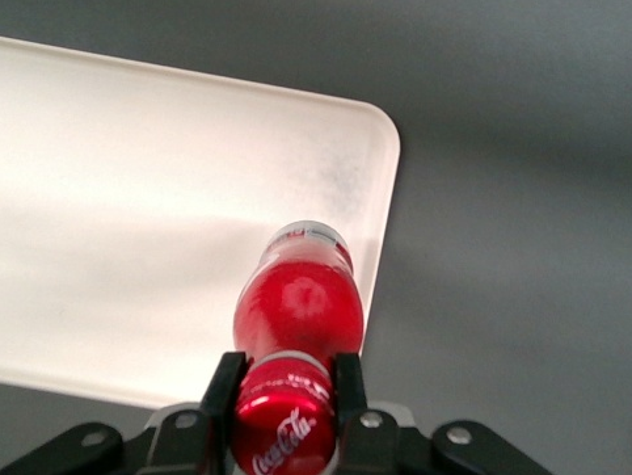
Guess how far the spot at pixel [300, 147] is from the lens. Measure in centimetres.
about 39.3 cm
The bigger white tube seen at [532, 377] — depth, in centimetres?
I don't see the bigger white tube anywhere in the frame.
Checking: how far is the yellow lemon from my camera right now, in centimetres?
I'd need a view that shows the yellow lemon, and this one doesn't.
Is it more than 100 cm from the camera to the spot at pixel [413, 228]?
nope
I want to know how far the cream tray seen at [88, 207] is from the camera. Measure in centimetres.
about 39.6 cm
